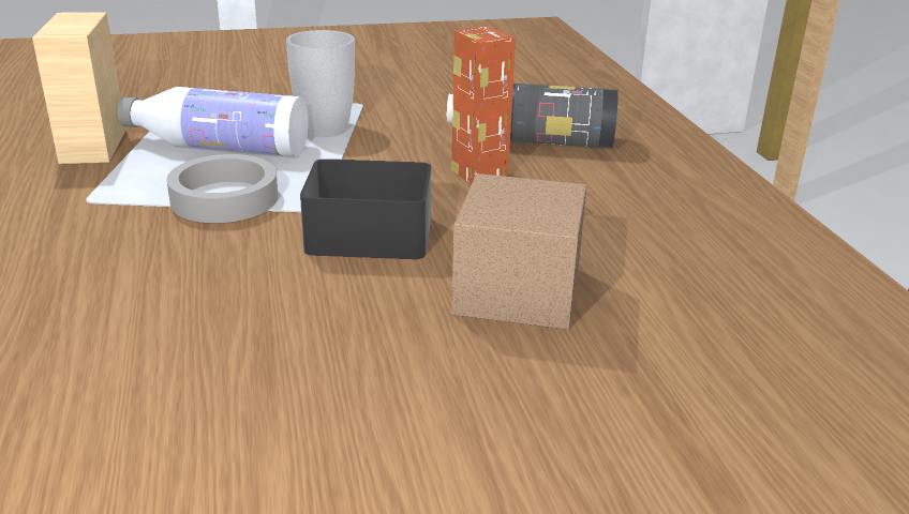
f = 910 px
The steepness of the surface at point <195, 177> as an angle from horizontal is 90°.
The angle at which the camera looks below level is 29°.
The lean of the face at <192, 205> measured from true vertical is 0°.
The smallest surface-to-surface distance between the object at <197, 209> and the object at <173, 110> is 4 cm.
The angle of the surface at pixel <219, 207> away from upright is 0°.
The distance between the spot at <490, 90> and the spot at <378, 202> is 18 cm.
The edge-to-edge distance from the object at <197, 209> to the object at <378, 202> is 4 cm.
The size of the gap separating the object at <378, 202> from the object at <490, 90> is 8 cm.
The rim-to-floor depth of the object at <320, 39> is 10 cm.
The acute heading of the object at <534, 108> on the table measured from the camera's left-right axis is 8°.
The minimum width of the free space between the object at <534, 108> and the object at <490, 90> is 4 cm.
